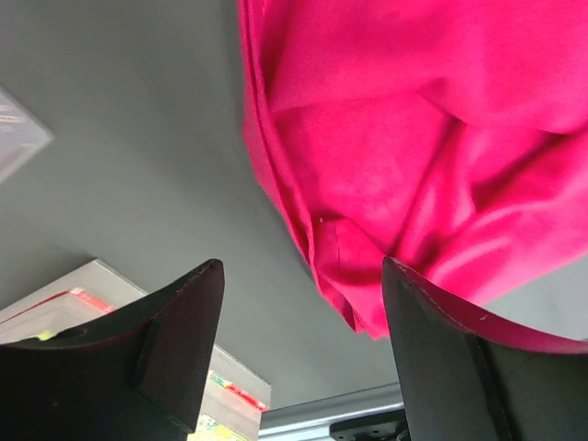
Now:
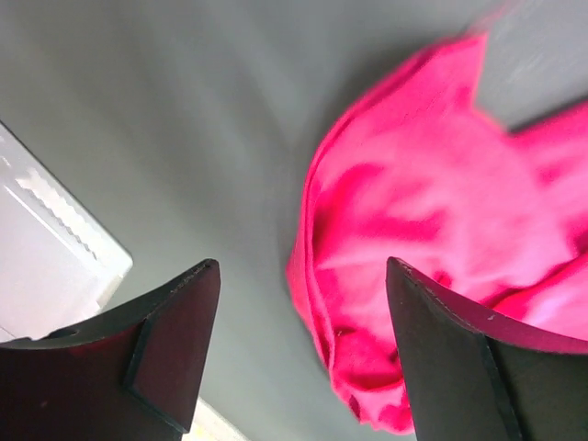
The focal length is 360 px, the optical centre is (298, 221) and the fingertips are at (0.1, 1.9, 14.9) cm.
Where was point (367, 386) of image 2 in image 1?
[359, 282]
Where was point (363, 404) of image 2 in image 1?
[355, 307]
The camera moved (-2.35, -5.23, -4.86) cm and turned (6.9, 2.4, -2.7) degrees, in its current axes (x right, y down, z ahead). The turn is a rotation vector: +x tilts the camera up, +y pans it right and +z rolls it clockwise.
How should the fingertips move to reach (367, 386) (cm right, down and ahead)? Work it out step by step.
In image 1: (359, 282)
Lens distortion: small
With the camera's turn undone = (359, 282) rotated by (-6.9, -2.4, 2.7) degrees = (341, 330)
Disparity in y = 330 - 386 = -56 px
Pixels from centre = 330 - 221 = 109 px
Depth = (focal length * move down - pixels from centre * move ahead) / disparity = (360 * (-5.23) - 109 * (-4.86)) / (-56) = (-1882.8 - (-529.74)) / (-56) = -1353.06 / (-56) = 24.2 cm
Right of the camera: about 4.7 cm
Down from the camera: about 11.2 cm
From the fingertips = (right, down, depth) - fingertips = (4.7, 11.2, 24.2) - (0.1, 1.9, 14.9) = (4.6, 9.3, 9.3) cm
Between the fingers? no
